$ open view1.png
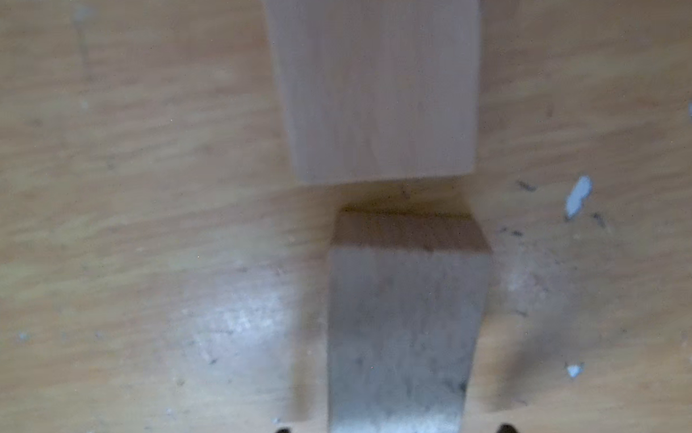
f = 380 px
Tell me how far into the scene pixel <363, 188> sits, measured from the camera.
3.0 inches

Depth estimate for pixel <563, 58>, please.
2.5 inches

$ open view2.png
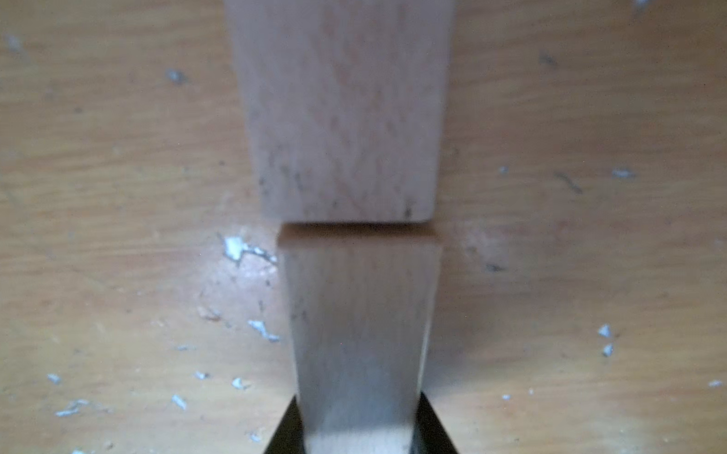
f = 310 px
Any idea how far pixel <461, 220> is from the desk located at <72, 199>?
3.4 inches

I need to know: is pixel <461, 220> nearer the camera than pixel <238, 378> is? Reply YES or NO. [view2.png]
YES

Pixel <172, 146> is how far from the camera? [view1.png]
3.0 inches

